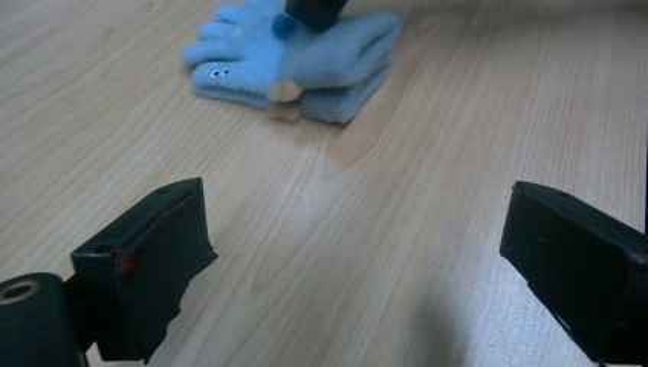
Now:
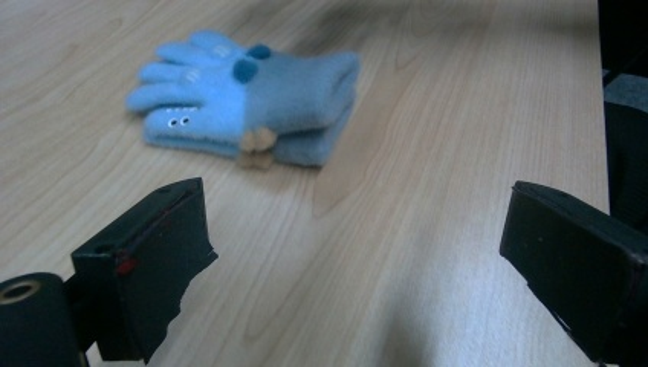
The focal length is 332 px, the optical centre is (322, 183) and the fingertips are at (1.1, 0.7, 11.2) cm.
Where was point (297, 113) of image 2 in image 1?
[321, 69]
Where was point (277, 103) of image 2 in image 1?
[305, 58]
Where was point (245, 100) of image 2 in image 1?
[279, 55]
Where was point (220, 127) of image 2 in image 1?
[254, 79]
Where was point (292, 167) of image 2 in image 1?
[317, 122]
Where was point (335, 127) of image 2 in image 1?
[363, 88]
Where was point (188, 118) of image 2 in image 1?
[228, 70]
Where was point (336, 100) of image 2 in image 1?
[364, 61]
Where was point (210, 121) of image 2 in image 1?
[246, 73]
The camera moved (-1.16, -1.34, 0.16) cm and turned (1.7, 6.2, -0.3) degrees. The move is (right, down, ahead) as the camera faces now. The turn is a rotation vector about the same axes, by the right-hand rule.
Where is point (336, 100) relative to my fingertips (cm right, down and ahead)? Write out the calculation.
Same point in image 1: (364, 61)
Lens distortion: small
With the camera's turn undone = (364, 61) rotated by (-1.7, -6.2, 0.3) degrees = (328, 73)
Disparity in y = 73 - 100 = -27 px
Pixels from centre = 73 - 183 = -110 px
Depth = (focal length * move down - pixels from centre * move ahead) / disparity = (332 * (-1.34) - (-110) * 0.16) / (-27) = (-444.88 - (-17.6)) / (-27) = -427.28 / (-27) = 15.8 cm
Right of the camera = (x - centre x) * depth / focal length = (336 - 322) * 15.8 / 332 = 0.7 cm
Down from the camera = (y - centre y) * depth / focal length = (100 - 183) * 15.8 / 332 = -4.0 cm
Offset = (right, down, depth) - fingertips = (0.7, -4.0, 15.8) - (1.1, 0.7, 11.2) = (-0.4, -4.7, 4.6) cm
Would closing now pinch that exact spot? no
